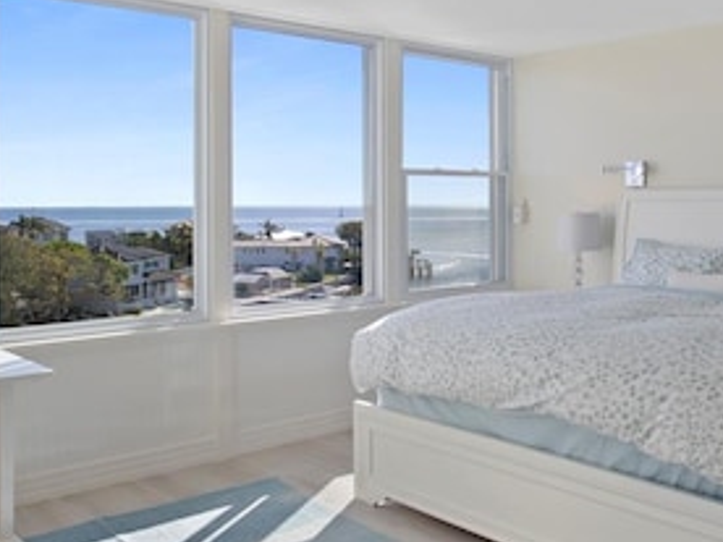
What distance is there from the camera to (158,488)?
415cm

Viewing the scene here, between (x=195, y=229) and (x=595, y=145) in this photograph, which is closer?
(x=195, y=229)

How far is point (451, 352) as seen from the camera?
339 cm

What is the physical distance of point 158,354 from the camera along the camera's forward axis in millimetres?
4430

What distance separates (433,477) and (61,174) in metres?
2.27

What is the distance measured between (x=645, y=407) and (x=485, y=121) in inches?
148

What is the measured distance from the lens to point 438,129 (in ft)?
19.0

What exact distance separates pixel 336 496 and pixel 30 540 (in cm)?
128

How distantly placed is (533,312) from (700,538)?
1.31 meters

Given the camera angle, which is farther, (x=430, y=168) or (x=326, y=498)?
(x=430, y=168)

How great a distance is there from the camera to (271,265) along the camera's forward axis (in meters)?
4.99

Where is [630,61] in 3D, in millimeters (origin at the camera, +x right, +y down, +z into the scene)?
(1721, -1342, 5321)

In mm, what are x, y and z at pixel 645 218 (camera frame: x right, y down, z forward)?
(1756, -326, 5168)

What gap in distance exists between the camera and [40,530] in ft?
12.1

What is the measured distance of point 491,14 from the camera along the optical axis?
15.3 ft

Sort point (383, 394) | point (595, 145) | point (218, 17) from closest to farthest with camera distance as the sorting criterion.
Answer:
point (383, 394), point (218, 17), point (595, 145)

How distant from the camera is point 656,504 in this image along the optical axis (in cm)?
266

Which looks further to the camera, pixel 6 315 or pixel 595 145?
pixel 595 145

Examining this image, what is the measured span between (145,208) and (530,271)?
2.85m

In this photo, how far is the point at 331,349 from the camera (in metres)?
5.13

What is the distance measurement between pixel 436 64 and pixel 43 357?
3.16 metres

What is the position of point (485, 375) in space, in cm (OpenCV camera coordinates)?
(47, 39, 321)

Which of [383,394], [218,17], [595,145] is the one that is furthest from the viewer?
[595,145]
